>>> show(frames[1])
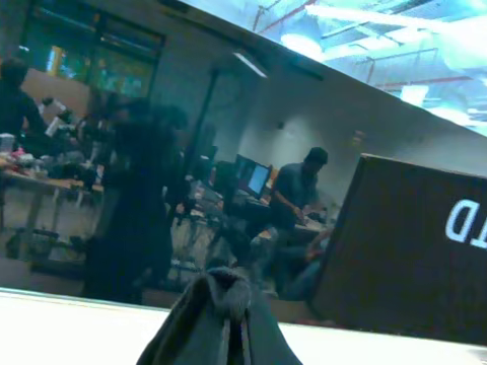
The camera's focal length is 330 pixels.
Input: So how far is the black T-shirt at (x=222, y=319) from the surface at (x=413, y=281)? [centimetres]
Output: 63.2 cm.
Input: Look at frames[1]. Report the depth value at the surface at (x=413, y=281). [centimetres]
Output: 59.9 cm.
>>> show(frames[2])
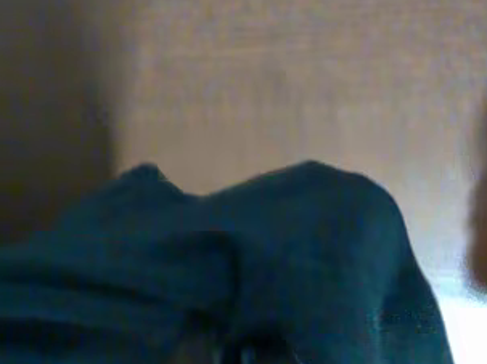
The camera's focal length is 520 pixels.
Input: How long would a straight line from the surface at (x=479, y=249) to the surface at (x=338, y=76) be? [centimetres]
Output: 15.4 cm.
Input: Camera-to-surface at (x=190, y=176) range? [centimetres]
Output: 37.4 cm.
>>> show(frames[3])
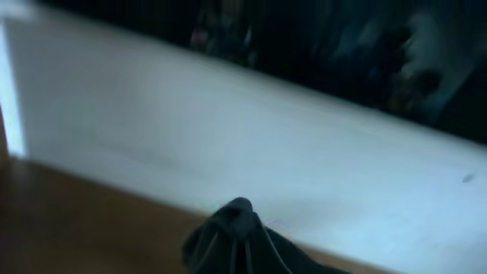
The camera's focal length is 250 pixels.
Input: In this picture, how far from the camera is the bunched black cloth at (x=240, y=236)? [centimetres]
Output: 7.3 cm.
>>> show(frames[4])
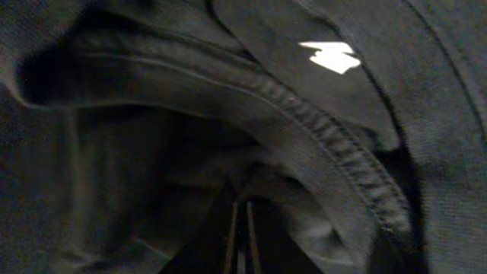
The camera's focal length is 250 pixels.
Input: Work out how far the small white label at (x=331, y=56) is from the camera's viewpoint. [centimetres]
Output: 7.5 cm.
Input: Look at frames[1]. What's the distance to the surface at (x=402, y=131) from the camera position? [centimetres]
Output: 51.8 cm.
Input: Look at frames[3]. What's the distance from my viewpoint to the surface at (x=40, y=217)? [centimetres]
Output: 52.9 cm.
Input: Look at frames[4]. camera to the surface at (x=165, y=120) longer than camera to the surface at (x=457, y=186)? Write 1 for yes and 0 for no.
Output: 1
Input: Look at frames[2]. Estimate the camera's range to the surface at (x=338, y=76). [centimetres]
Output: 36.1 cm.
